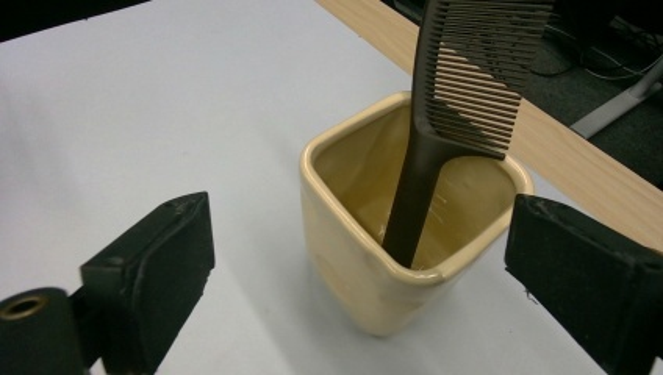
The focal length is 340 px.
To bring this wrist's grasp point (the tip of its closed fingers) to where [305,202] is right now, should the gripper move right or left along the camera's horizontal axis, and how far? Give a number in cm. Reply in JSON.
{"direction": "left", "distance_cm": 2.1}

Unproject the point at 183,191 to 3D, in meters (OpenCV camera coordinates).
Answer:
(-0.116, 0.004, 0.267)

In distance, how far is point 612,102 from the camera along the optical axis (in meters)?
1.24

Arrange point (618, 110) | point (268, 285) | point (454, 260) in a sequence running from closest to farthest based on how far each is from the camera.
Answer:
1. point (454, 260)
2. point (268, 285)
3. point (618, 110)

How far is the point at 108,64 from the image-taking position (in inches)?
13.71

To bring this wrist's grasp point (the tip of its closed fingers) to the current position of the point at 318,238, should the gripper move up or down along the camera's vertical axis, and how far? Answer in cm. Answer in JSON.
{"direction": "down", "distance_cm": 2.0}

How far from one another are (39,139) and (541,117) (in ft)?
1.55

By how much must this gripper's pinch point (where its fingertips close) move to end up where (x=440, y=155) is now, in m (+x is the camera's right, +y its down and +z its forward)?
(0.041, -0.021, 0.043)

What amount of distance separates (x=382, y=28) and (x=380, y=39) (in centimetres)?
2.5

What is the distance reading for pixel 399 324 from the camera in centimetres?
17.7

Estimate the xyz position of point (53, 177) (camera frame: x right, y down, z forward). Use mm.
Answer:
(-223, -8, 272)

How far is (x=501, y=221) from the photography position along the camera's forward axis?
0.428 feet

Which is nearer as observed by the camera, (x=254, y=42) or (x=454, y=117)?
(x=454, y=117)

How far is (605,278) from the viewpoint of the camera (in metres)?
0.07

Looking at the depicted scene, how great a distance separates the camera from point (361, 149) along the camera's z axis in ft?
0.59

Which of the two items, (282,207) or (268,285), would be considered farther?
(282,207)

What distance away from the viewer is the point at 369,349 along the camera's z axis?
0.674 feet

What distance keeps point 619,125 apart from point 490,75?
4.773 ft

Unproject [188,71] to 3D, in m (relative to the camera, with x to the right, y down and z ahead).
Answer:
(-0.145, -0.118, 0.345)

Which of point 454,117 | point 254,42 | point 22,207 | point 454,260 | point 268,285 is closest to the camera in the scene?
point 454,260

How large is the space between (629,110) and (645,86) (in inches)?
3.79

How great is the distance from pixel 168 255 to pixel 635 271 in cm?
8.9

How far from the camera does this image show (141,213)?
25.5cm

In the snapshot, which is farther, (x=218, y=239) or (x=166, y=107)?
(x=166, y=107)

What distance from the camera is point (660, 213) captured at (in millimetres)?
287

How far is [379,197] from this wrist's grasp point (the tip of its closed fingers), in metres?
0.12

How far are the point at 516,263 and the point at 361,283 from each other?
0.236 feet
